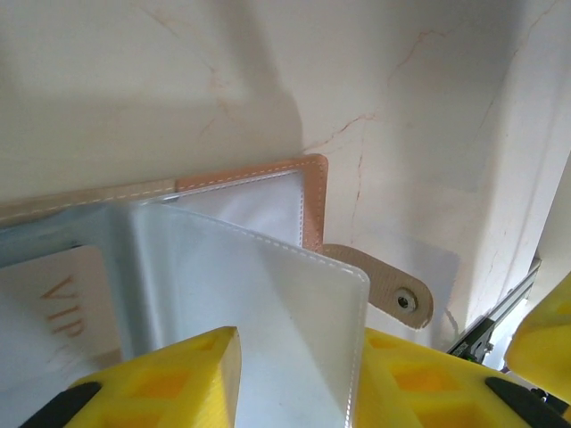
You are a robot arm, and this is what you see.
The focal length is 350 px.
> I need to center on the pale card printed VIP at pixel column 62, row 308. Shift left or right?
Left for the pale card printed VIP at pixel column 62, row 308.
